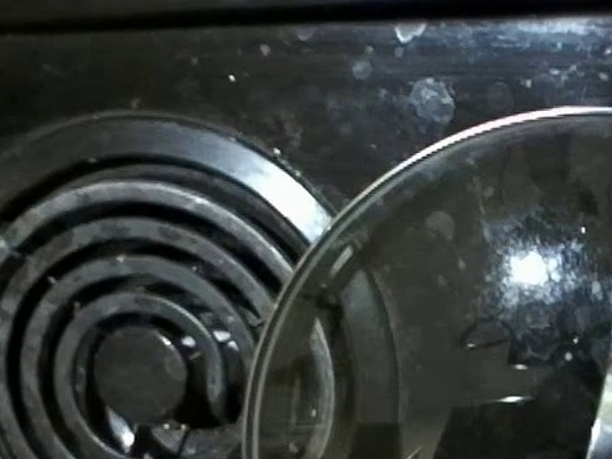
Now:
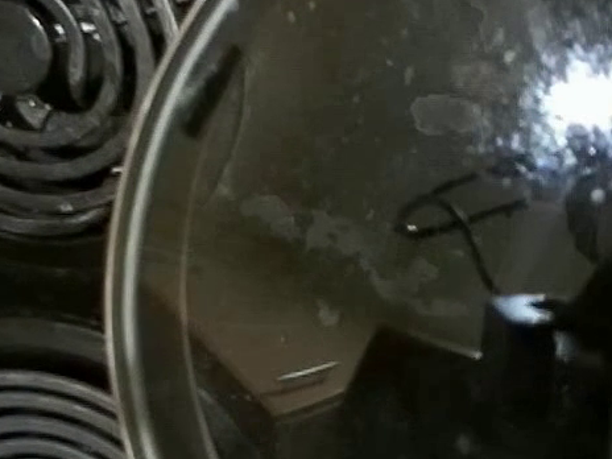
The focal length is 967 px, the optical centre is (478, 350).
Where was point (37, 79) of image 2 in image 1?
[174, 403]
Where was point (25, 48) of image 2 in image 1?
[159, 372]
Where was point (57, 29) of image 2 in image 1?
[189, 344]
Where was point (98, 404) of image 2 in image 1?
out of view
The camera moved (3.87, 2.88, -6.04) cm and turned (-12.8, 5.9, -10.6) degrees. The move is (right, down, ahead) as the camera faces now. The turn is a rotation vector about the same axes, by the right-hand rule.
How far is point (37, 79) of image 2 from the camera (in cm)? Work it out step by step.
Match in image 1: (174, 403)
Lens distortion: small
With the camera's turn undone = (174, 403) rotated by (12.8, -5.9, 10.6) degrees = (69, 114)
Disparity in y = 114 - 79 = 35 px
Pixels from centre = 114 - 350 = -236 px
Depth = (focal length × move down - pixels from centre × move ahead) / disparity = (967 × 2.88 - (-236) × (-6.04)) / 35 = (2784.96 - 1425.44) / 35 = 1359.52 / 35 = 38.8 cm
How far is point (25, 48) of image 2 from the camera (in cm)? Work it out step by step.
Match in image 1: (159, 372)
Lens distortion: small
With the camera's turn undone = (159, 372) rotated by (12.8, -5.9, 10.6) degrees = (56, 77)
Disparity in x = 56 - 25 = 31 px
Pixels from centre = 56 - 478 = -422 px
Depth = (focal length × move right - pixels from centre × move ahead) / disparity = (967 × 3.87 - (-422) × (-6.04)) / 31 = (3742.29 - 2548.88) / 31 = 1193.41 / 31 = 38.5 cm
